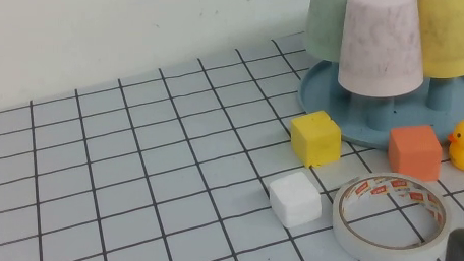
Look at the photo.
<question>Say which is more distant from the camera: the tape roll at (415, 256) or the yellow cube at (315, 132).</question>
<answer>My answer is the yellow cube.</answer>
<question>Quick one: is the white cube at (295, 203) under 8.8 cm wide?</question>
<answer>Yes.</answer>
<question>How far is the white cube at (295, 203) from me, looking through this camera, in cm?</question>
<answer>I'd estimate 48.1 cm.</answer>
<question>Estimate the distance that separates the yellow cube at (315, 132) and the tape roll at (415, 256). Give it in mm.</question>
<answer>Best guess: 139 mm.</answer>
